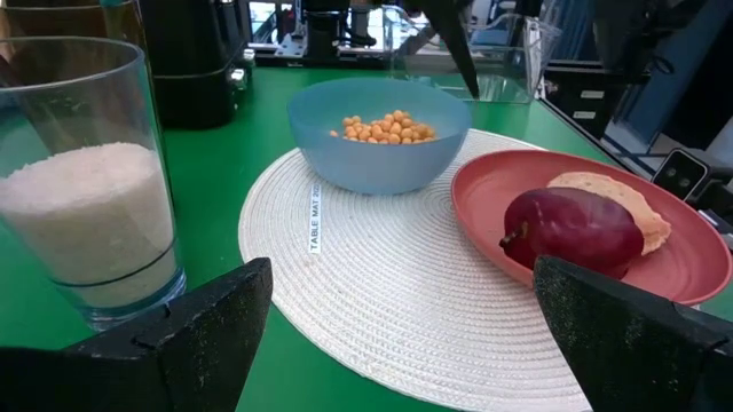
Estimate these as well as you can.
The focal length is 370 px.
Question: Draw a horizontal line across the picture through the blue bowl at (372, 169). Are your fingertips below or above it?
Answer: below

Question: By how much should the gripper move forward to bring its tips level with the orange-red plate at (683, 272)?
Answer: 5.4 in

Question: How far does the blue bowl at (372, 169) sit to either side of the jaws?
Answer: left: 0.3 in

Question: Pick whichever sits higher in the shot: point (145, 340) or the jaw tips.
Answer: the jaw tips

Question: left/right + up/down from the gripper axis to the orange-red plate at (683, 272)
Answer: right: 8.5 in; down: 3.1 in

